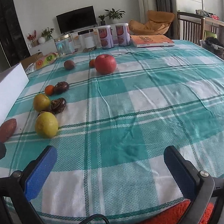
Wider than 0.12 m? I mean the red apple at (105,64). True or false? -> false
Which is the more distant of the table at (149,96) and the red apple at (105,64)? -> the red apple
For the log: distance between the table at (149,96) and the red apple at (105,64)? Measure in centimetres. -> 16.1 cm
